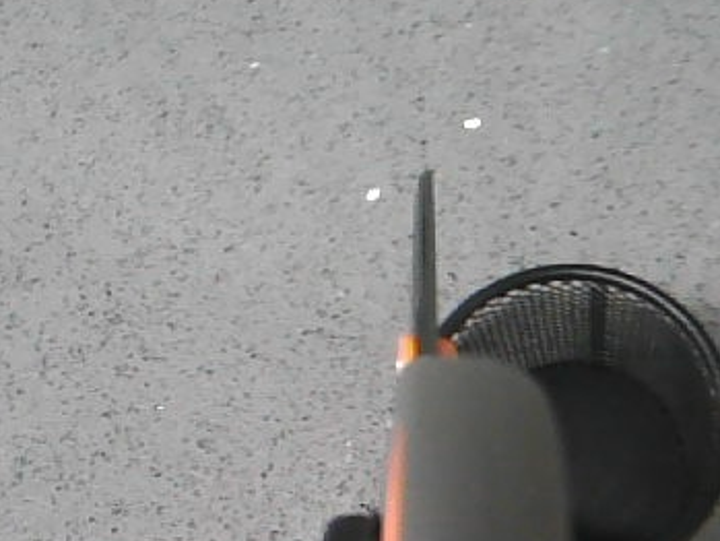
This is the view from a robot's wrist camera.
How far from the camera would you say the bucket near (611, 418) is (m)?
Approximately 0.350m.
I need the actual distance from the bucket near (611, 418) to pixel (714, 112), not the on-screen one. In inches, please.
Roughly 5.3in in a straight line.
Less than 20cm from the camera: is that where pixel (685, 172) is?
no
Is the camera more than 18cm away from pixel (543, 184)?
yes
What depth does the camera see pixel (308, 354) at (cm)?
Estimated at 39.7cm.
